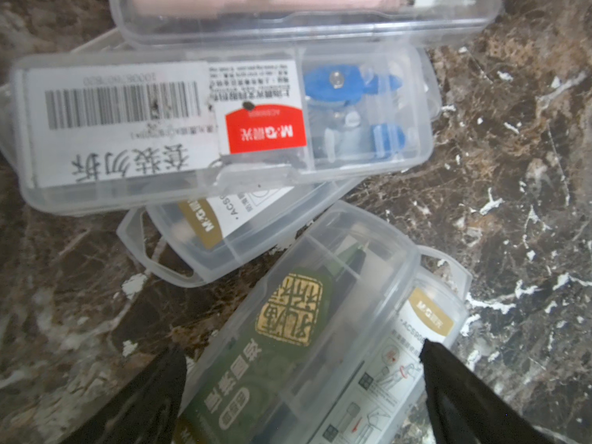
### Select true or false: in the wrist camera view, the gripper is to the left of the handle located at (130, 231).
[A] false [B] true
A

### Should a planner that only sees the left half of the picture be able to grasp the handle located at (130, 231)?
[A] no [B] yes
B

